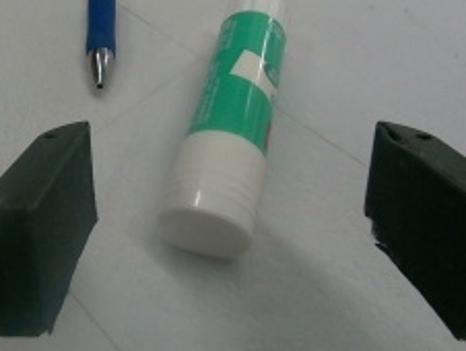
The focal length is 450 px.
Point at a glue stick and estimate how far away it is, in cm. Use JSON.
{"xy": [215, 188], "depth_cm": 11.3}
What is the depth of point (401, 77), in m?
0.17
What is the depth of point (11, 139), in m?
0.15
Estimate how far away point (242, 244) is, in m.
0.12
